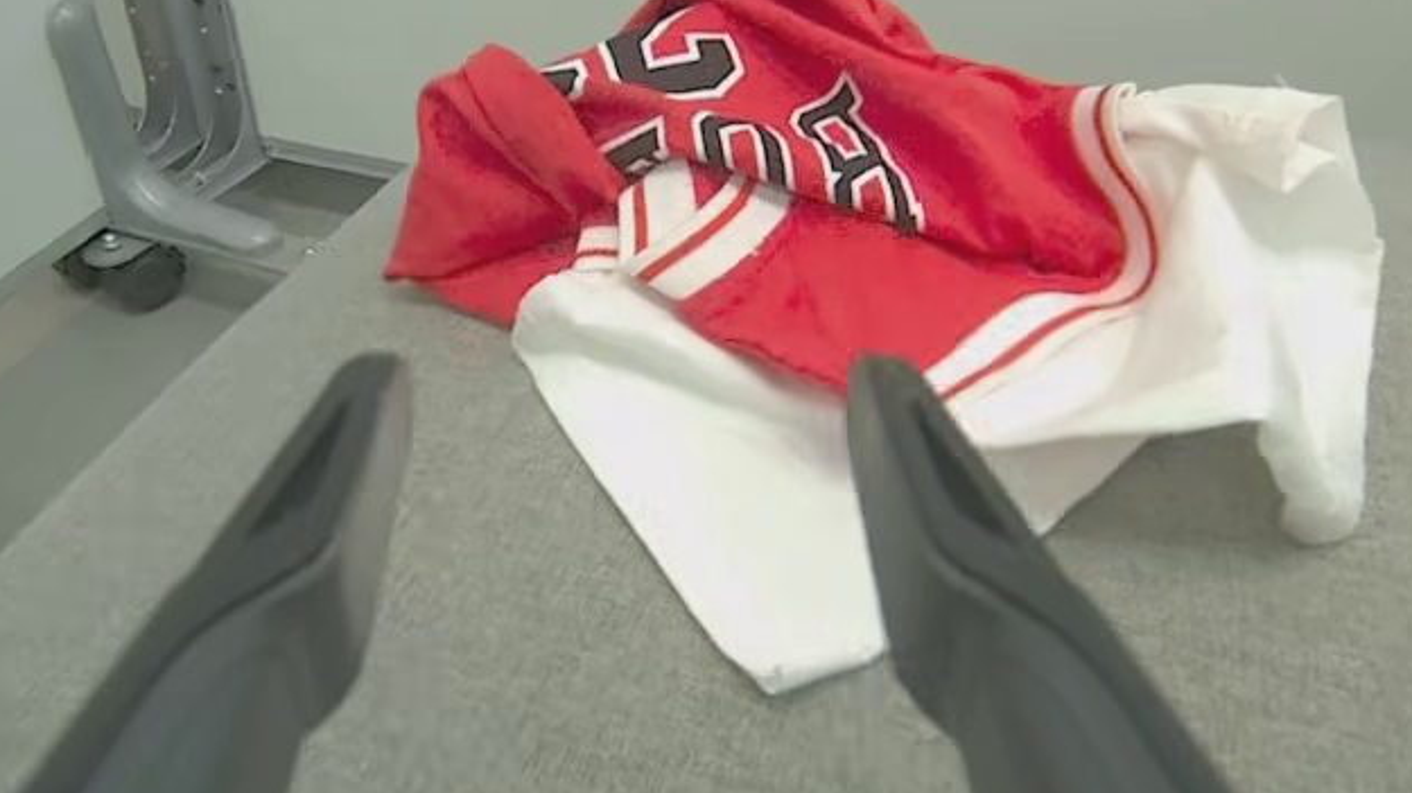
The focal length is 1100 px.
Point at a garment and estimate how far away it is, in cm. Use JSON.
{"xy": [1092, 245], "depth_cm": 29.5}
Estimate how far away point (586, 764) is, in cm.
21.4
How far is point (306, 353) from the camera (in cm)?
33.3
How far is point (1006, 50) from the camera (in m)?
0.742
